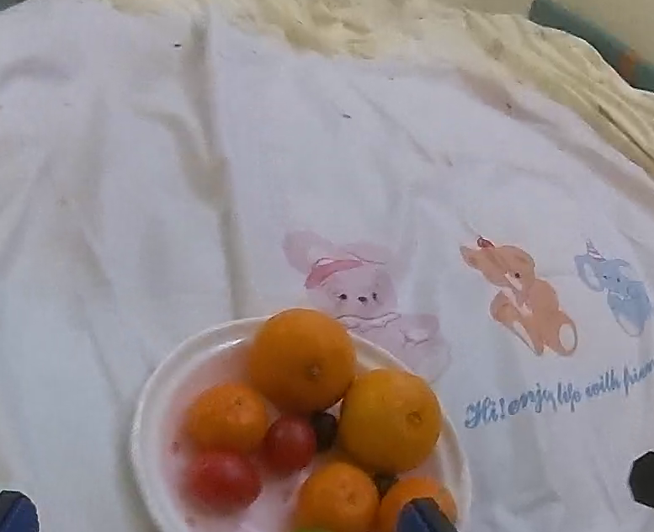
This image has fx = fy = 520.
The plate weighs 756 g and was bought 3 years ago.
does the sheet at <129, 202> sit closer to the lens than the white plate at <154, 404> does
Yes or no?
Answer:
No
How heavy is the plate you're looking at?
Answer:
756 g
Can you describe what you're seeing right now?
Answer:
I see a plate of orange, red and dark round fruits resting on a pale cloth printed with cartoon animals and blue writing.
I'd like the distance from the camera to the point at <454, 266>.
Answer:
45.5 centimetres
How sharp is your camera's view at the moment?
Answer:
It's a bit soft and grainy, but the main things are still easy to make out.
Let me check the distance from the point at <55, 231> to the point at <633, 192>.
Answer:
81.1 centimetres
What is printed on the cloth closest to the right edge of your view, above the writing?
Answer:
A blue cartoon elephant
Are the camera and the point at <93, 497> more than 29 centimetres apart? Yes or no?
Answer:
No
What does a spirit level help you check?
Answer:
It shows whether a surface is truly horizontal or vertical.
